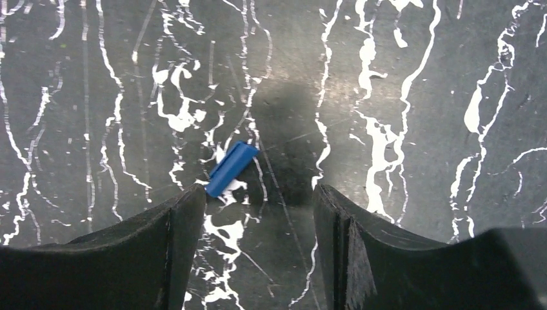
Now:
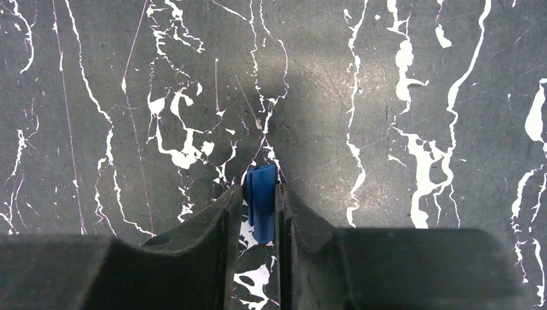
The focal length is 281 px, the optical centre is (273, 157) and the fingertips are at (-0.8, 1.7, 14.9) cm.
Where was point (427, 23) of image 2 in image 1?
[387, 26]
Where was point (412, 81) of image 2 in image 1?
[373, 73]
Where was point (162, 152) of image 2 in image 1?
[161, 115]
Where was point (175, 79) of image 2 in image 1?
[177, 55]
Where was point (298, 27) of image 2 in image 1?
[282, 20]
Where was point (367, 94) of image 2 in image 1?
[335, 81]
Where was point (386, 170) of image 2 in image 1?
[347, 146]
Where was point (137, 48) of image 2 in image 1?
[149, 26]
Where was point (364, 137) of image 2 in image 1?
[330, 117]
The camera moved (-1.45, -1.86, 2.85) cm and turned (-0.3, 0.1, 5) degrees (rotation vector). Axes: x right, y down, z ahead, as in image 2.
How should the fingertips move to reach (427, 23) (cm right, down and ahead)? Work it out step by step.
Same point in image 1: (387, 26)
Lens distortion: small
Without the rotation = (387, 26) rotated by (0.3, -0.1, -5) degrees = (375, 15)
Disparity in x = 375 - 427 = -52 px
Pixels from centre = 375 - 273 = 102 px
Depth = (focal length · move right - pixels from centre · move ahead) / disparity = (281 · (-1.45) - 102 · 2.85) / (-52) = (-407.45 - 290.7) / (-52) = -698.15 / (-52) = 13.4 cm
Right of the camera = (x - centre x) · depth / focal length = (427 - 273) · 13.4 / 281 = 7.3 cm
Down from the camera = (y - centre y) · depth / focal length = (23 - 157) · 13.4 / 281 = -6.4 cm
Offset = (right, down, depth) - fingertips = (7.3, -6.4, 13.4) - (-0.8, 1.7, 14.9) = (8.1, -8.1, -1.5) cm
Between the fingers? no
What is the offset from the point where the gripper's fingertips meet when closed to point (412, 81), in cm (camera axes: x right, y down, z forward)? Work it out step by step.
Same point in image 1: (373, 73)
Lens distortion: small
Without the rotation = (373, 73) rotated by (0.3, -0.1, -5) degrees = (365, 63)
Disparity in x = 365 - 412 = -47 px
Pixels from centre = 365 - 273 = 92 px
Depth = (focal length · move right - pixels from centre · move ahead) / disparity = (281 · (-1.45) - 92 · 2.85) / (-47) = (-407.45 - 262.2) / (-47) = -669.65 / (-47) = 14.2 cm
Right of the camera = (x - centre x) · depth / focal length = (412 - 273) · 14.2 / 281 = 7.0 cm
Down from the camera = (y - centre y) · depth / focal length = (81 - 157) · 14.2 / 281 = -3.8 cm
Offset = (right, down, depth) - fingertips = (7.0, -3.8, 14.2) - (-0.8, 1.7, 14.9) = (7.8, -5.5, -0.7) cm
Between the fingers? no
